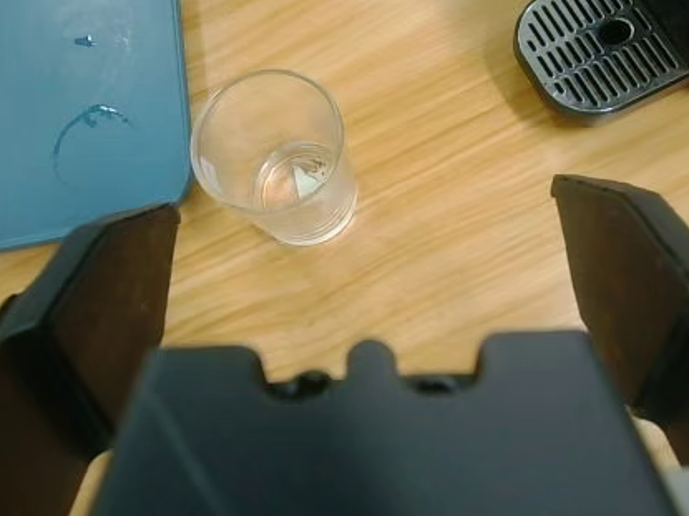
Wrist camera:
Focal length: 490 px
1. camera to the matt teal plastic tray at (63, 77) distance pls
13.6 inches.
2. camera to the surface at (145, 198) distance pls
12.5 inches.
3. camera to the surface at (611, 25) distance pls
10.6 inches.
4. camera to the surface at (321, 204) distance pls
9.7 inches.
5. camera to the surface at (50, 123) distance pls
13.4 inches.
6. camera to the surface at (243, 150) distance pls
11.6 inches.
